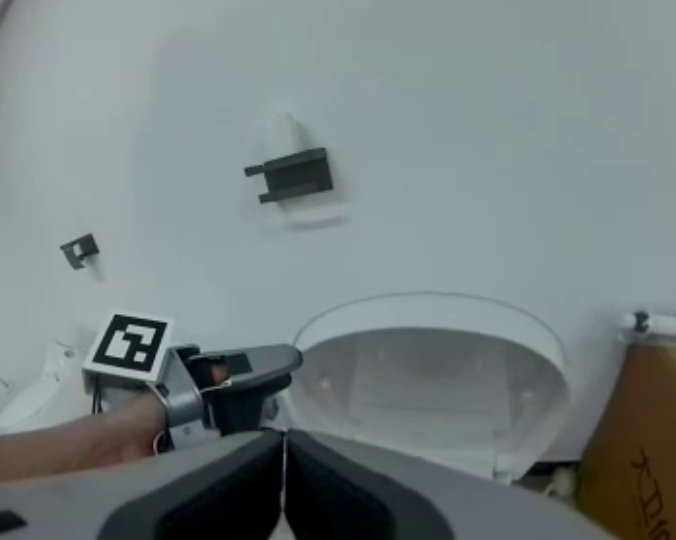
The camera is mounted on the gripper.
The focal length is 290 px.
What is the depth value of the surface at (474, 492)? From the lens, the surface at (474, 492) is about 0.07m away.
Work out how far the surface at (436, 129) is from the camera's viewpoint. Measured from the camera, the surface at (436, 129) is 0.57m away.
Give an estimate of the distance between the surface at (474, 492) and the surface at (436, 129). From the surface at (474, 492) to the surface at (436, 129) it is 0.64m.
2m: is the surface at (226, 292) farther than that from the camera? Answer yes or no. No.
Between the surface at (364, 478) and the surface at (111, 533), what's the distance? The straight-line distance between the surface at (364, 478) and the surface at (111, 533) is 0.06m.
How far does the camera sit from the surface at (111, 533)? The surface at (111, 533) has a depth from the camera of 0.04m.
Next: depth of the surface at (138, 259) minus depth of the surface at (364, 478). The extra depth of the surface at (138, 259) over the surface at (364, 478) is 0.92m.
